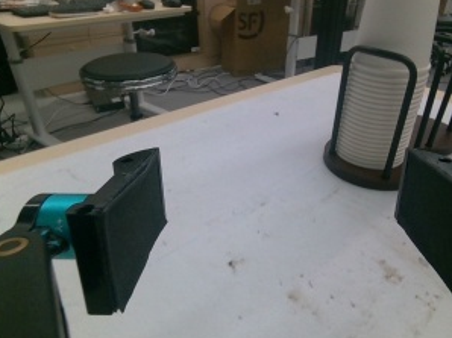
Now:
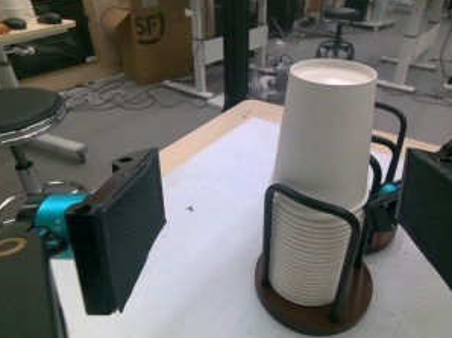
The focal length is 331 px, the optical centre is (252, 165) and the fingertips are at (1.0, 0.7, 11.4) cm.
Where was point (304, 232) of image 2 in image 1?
[374, 89]
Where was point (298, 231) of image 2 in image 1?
[369, 88]
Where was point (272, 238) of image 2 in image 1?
[344, 106]
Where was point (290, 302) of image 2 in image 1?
[351, 164]
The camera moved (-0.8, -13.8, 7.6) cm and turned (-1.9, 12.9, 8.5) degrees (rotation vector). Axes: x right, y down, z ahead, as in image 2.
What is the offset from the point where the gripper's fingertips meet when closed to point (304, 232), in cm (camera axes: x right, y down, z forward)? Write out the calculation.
Same point in image 1: (374, 89)
Lens distortion: small
Without the rotation = (374, 89) rotated by (1.9, -12.9, -8.5) degrees = (283, 70)
Shift in y = 70 − 232 = -162 px
Pixels from centre = 70 − 165 = -95 px
Depth = (focal length × move down − pixels from centre × move ahead) ÷ shift = (331 × (-13.8) − (-95) × 7.6) ÷ (-162) = (-4567.8 − (-722)) ÷ (-162) = -3845.8 ÷ (-162) = 23.7 cm
Right of the camera = (x − centre x) × depth ÷ focal length = (304 − 252) × 23.7 ÷ 331 = 3.7 cm
Down from the camera = (y − centre y) × depth ÷ focal length = (232 − 165) × 23.7 ÷ 331 = 4.8 cm
From the fingertips = (right, down, depth) − fingertips = (3.7, 4.8, 23.7) − (1.0, 0.7, 11.4) = (2.7, 4.1, 12.3) cm
Between the fingers? no
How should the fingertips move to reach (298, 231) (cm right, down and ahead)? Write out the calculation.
Same point in image 1: (369, 88)
Lens distortion: small
Without the rotation = (369, 88) rotated by (1.9, -12.9, -8.5) degrees = (278, 70)
Shift in y = 70 − 231 = -161 px
Pixels from centre = 70 − 165 = -95 px
Depth = (focal length × move down − pixels from centre × move ahead) ÷ shift = (331 × (-13.8) − (-95) × 7.6) ÷ (-161) = (-4567.8 − (-722)) ÷ (-161) = -3845.8 ÷ (-161) = 23.9 cm
Right of the camera = (x − centre x) × depth ÷ focal length = (298 − 252) × 23.9 ÷ 331 = 3.3 cm
Down from the camera = (y − centre y) × depth ÷ focal length = (231 − 165) × 23.9 ÷ 331 = 4.8 cm
From the fingertips = (right, down, depth) − fingertips = (3.3, 4.8, 23.9) − (1.0, 0.7, 11.4) = (2.3, 4.1, 12.5) cm
Between the fingers? no
